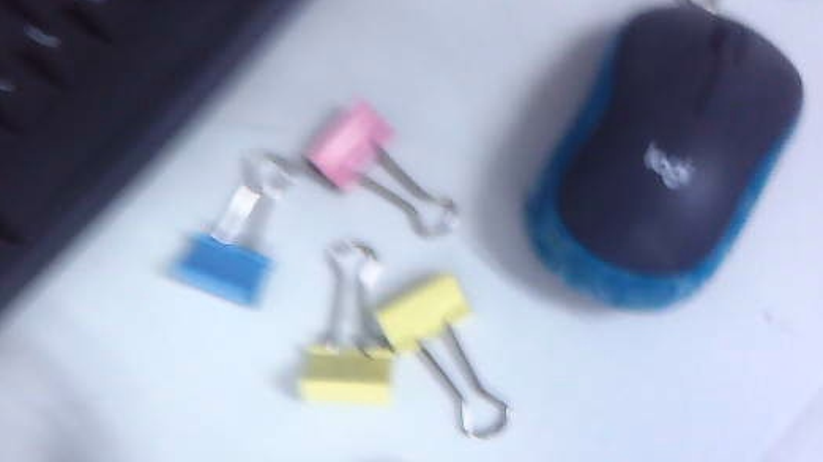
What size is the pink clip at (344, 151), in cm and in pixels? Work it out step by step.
Actual span ≈ 2.6 cm
Edge pixels: (322, 174), (379, 117)
Apparent span = √((379 - 322)² + (174 - 117)²) = 81 px
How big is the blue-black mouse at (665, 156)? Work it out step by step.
Actual span ≈ 8.8 cm
Edge pixels: (591, 294), (738, 22)
Apparent span = √((738 - 591)² + (294 - 22)²) = 309 px
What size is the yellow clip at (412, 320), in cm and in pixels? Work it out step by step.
Actual span ≈ 2.6 cm
Edge pixels: (387, 336), (461, 291)
Apparent span = √((461 - 387)² + (336 - 291)²) = 87 px
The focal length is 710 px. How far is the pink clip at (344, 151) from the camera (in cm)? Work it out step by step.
Depth = focal length · actual span / apparent span = 710 · 2.6 / 81 = 22.8 cm
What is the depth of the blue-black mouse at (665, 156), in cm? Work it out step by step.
Depth = focal length · actual span / apparent span = 710 · 8.8 / 309 = 20.2 cm
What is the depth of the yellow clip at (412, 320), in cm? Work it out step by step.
Depth = focal length · actual span / apparent span = 710 · 2.6 / 87 = 21.2 cm
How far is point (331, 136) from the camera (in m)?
0.223
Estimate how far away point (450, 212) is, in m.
0.223
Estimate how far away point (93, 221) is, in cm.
21.8
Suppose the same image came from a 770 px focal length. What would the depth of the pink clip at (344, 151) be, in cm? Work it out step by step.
Depth = focal length · actual span / apparent span = 770 · 2.6 / 81 = 24.7 cm
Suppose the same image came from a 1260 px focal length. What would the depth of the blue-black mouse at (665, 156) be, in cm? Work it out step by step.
Depth = focal length · actual span / apparent span = 1260 · 8.8 / 309 = 35.9 cm
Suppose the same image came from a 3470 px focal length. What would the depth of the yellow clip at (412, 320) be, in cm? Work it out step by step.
Depth = focal length · actual span / apparent span = 3470 · 2.6 / 87 = 103.7 cm
